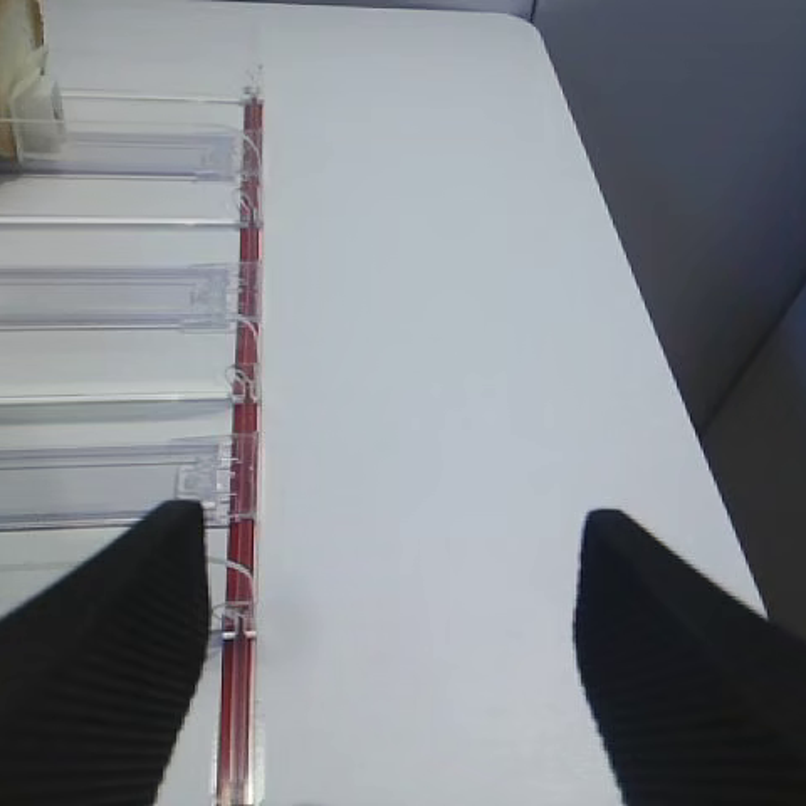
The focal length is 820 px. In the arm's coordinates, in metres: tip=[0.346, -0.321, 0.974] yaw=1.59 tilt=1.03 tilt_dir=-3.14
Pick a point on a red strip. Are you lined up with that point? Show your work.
Red strip: pixel (245, 437)
Spot straight below the gripper: (382, 796)
Error right in the picture ~ -0.060 m
Error up in the picture ~ 0.135 m
Picture right, in the arm's axes = (cos(yaw), sin(yaw)) = (cos(1.59), sin(1.59)) = (-0.019, 1.000)
Picture up, in the arm's axes = (-sin(yaw), cos(yaw)) = (-1.000, -0.019)
Move = error right * picture right + error up * picture up = -0.060 * (-0.019, 1.000) + 0.135 * (-1.000, -0.019) = (-0.134, -0.063) m
Goal = tip + move = (0.346, -0.321) + (-0.134, -0.063) = (0.212, -0.384) m
Length of the move = sqrt((-0.134)**2 + (-0.063)**2) = 0.148 m
Lined up (within 0.02 m)? 0.148 >= 0.02, so no
